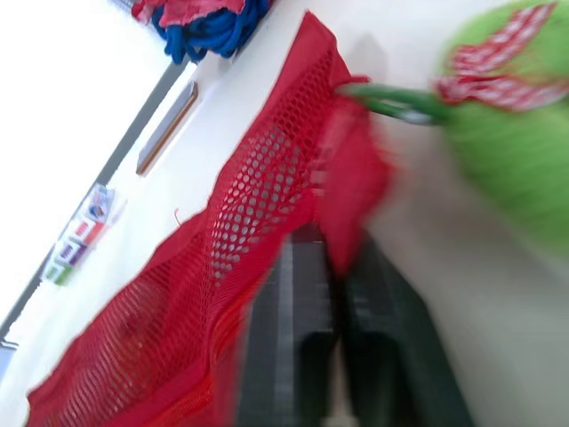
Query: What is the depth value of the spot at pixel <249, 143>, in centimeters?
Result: 16.7
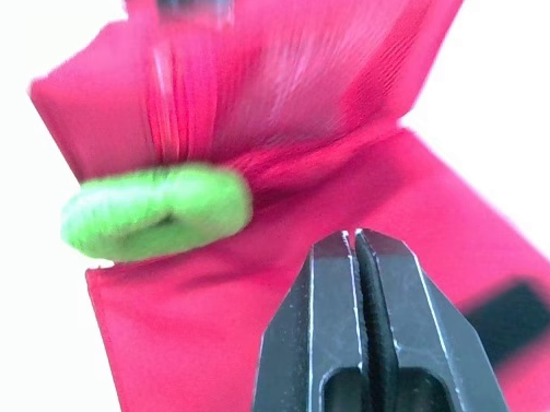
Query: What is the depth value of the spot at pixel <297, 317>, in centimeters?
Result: 6.6
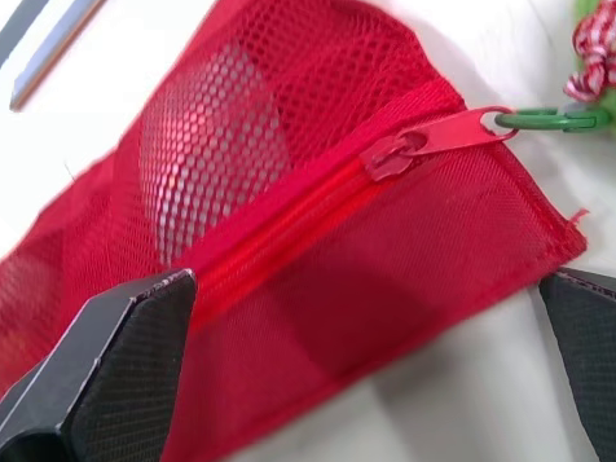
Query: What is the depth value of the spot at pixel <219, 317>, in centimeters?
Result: 12.3
